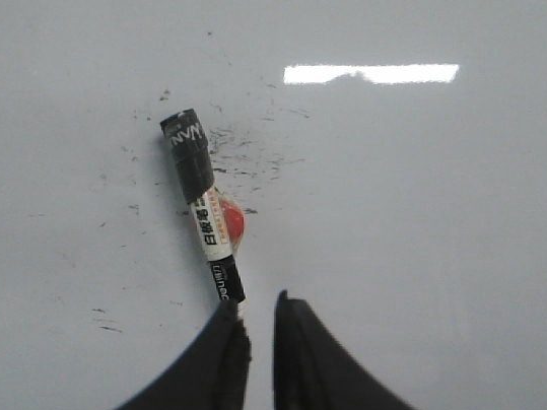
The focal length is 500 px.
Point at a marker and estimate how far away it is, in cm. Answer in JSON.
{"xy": [183, 131], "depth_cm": 25.5}
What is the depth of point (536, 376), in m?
0.338
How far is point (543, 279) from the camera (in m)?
0.321
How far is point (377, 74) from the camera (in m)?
0.280
